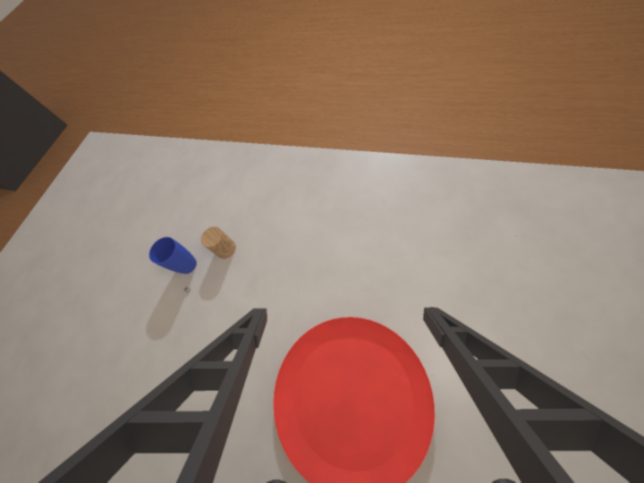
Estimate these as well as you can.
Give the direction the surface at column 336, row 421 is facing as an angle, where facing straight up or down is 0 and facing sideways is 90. Approximately 0 degrees.
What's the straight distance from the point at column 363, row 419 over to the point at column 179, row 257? Approximately 13.9 inches.
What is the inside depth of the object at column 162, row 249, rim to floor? Approximately 2.4 inches.
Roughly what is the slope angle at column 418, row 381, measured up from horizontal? Approximately 35 degrees.
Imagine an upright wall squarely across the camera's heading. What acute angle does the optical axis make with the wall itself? Approximately 28 degrees.
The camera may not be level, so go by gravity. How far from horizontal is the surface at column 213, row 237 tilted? Approximately 0 degrees.
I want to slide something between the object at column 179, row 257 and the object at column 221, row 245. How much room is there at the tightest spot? Approximately 1.2 inches.
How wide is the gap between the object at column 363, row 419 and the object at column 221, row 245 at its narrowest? Approximately 7.6 inches.
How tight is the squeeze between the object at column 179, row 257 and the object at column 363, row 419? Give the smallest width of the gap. Approximately 8.9 inches.
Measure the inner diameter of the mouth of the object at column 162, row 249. Approximately 1.7 inches.
